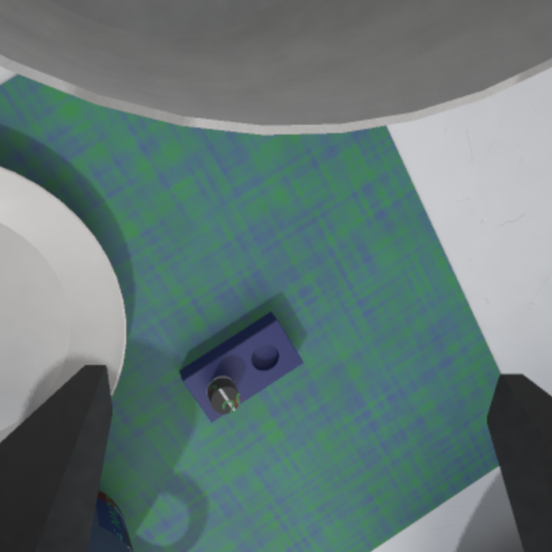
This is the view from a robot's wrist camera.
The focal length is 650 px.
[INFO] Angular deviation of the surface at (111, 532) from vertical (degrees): 4
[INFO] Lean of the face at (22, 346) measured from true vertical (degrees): 90
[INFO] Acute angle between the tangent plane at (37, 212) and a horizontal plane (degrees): 24
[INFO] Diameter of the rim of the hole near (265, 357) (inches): 0.6
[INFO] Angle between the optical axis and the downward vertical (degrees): 25
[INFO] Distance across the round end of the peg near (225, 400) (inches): 0.6
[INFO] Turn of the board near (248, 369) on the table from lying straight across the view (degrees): 29
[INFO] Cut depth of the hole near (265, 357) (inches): 0.2
